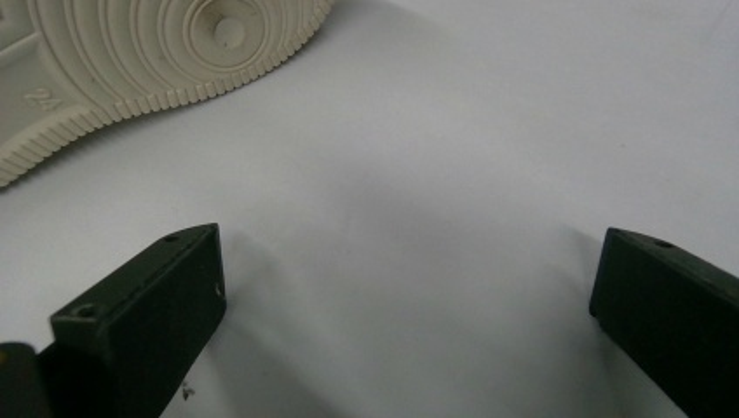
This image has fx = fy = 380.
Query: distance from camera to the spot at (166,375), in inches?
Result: 2.5 inches.
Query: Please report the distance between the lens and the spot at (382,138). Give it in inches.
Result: 5.1 inches.
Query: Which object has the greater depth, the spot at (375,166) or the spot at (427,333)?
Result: The spot at (375,166).
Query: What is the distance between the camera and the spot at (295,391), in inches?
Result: 3.8 inches.
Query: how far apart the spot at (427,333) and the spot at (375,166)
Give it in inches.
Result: 2.2 inches.
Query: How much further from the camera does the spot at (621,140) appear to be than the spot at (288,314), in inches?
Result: 0.8 inches.
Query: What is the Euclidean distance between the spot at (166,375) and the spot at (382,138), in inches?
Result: 3.6 inches.
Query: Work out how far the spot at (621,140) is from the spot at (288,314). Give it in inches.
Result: 4.8 inches.
